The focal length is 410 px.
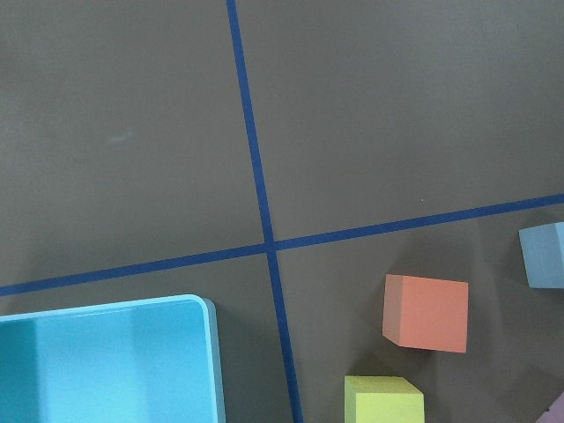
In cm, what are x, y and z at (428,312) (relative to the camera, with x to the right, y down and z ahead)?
(13.1, 8.9, 36.5)

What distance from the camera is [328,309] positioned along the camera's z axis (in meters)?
0.422

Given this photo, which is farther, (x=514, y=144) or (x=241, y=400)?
(x=514, y=144)

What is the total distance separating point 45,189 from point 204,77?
20.8 centimetres

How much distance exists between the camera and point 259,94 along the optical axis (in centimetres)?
45.0

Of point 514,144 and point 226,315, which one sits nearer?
point 226,315

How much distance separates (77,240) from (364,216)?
0.303 m

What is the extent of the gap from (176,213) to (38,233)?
0.145 metres

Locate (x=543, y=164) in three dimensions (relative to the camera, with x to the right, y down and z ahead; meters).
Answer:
(0.288, -0.054, 0.449)

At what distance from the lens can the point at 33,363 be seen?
0.406 metres

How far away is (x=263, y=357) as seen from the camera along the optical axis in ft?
1.361

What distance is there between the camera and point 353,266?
0.429m

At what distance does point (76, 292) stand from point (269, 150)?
24.9 cm

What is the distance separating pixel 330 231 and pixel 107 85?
0.289 meters

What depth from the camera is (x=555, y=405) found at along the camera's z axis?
0.416 meters

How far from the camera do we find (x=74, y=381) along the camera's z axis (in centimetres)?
40.4

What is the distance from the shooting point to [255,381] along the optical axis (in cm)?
41.1

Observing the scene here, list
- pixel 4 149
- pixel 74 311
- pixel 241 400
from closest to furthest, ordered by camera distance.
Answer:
pixel 74 311 < pixel 241 400 < pixel 4 149

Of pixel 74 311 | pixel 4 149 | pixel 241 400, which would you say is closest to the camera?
pixel 74 311

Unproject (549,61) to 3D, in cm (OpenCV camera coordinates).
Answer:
(30.4, -17.3, 46.2)

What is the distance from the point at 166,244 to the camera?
1.405 ft

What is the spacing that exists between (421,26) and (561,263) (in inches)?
11.44

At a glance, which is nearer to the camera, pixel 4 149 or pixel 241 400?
pixel 241 400
